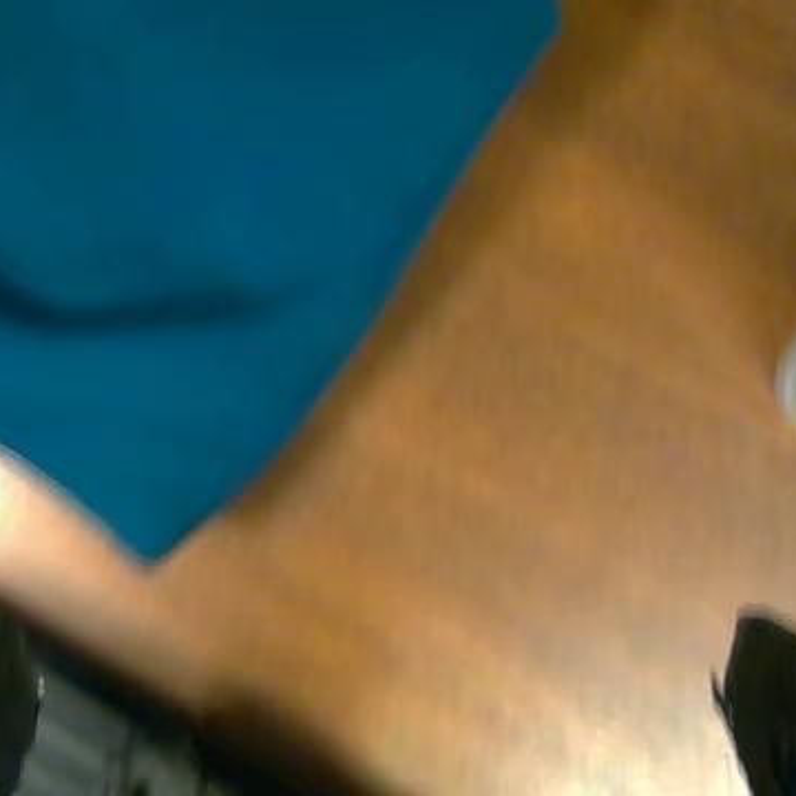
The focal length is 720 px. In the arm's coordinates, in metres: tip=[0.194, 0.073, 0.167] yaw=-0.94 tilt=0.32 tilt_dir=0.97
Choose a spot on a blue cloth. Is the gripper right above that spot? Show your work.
Blue cloth: at (98, 220)
Going straight down, the gripper lands at: (436, 419)
Error right in the picture ≈ -0.104 m
Error up in the picture ≈ 0.068 m
Picture right, in the arm's axes = (cos(yaw), sin(yaw)) = (cos(-0.94), sin(-0.94)) = (0.590, -0.808)
Picture up, in the arm's axes = (-sin(yaw), cos(yaw)) = (0.808, 0.590)
Move = error right * picture right + error up * picture up = -0.104 * (0.590, -0.808) + 0.068 * (0.808, 0.590) = (-0.006, 0.124) m
Target = tip + move = (0.194, 0.073) + (-0.006, 0.124) = (0.188, 0.197) m
Length of the move = sqrt((-0.006)^2 + 0.124^2) = 0.124 m
Lined up (within 0.02 m)? 0.124 >= 0.02, so no
